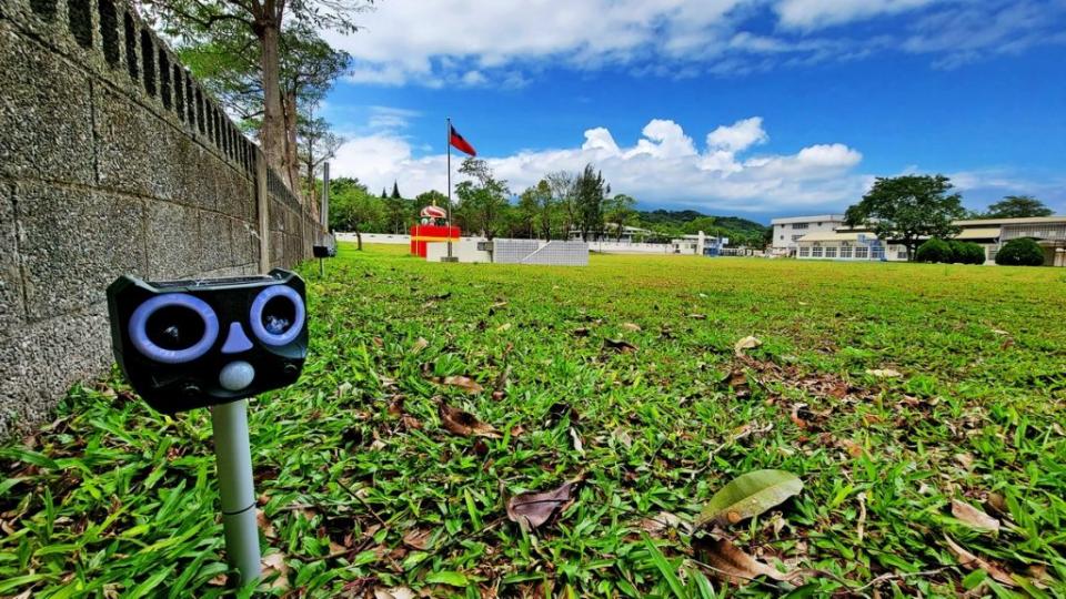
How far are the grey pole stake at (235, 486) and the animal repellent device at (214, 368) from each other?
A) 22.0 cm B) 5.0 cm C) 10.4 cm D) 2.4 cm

C

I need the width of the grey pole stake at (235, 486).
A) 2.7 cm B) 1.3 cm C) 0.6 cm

A

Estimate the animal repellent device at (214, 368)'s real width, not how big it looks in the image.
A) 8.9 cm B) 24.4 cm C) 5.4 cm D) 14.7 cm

D

